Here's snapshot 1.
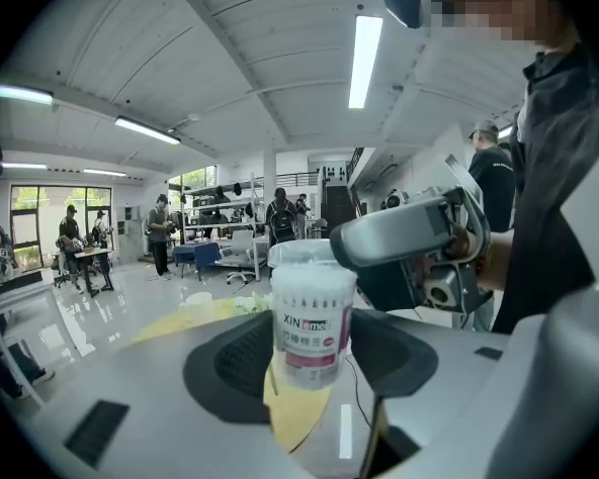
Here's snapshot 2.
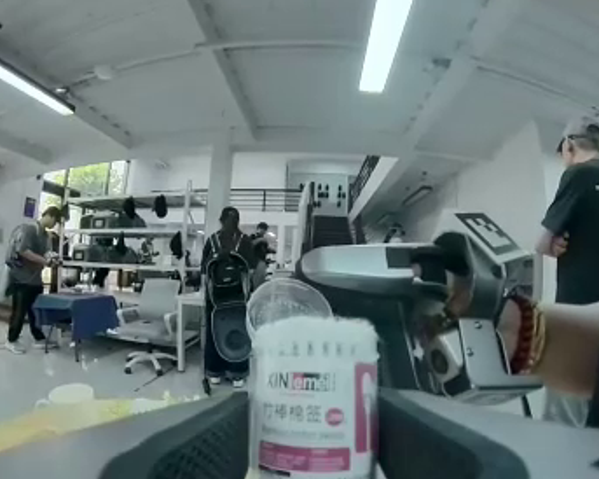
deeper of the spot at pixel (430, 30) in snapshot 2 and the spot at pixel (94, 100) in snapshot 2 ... The spot at pixel (94, 100) in snapshot 2.
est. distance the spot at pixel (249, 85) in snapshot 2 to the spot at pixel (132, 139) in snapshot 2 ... 2.2 metres.
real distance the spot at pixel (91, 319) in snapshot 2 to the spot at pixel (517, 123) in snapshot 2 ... 5.2 metres.
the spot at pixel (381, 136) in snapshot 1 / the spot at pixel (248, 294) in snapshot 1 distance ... 3.9 metres.
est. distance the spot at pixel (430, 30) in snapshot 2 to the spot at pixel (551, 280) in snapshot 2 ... 2.6 metres.
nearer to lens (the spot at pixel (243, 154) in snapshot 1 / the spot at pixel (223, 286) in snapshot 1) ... The spot at pixel (223, 286) in snapshot 1.
